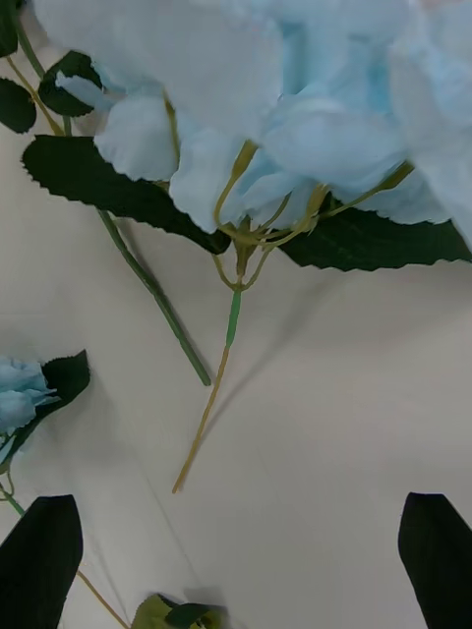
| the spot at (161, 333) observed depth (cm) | 25 |
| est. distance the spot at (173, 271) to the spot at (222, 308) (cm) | 4 |
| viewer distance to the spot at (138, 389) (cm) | 27 |
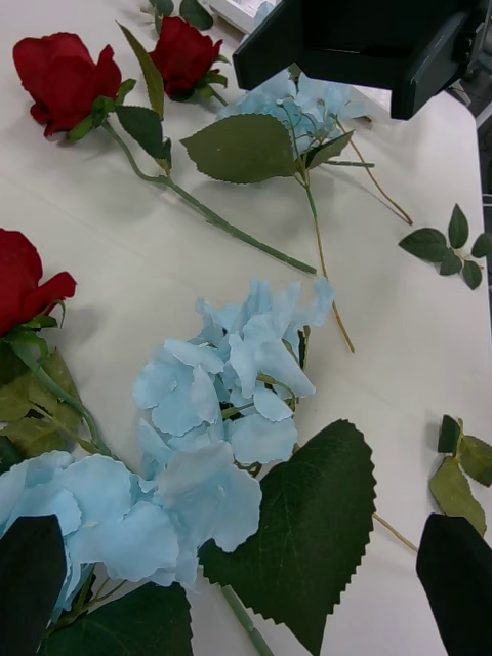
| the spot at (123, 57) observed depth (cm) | 47 |
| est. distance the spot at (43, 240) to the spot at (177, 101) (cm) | 27 |
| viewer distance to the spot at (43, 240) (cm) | 30 |
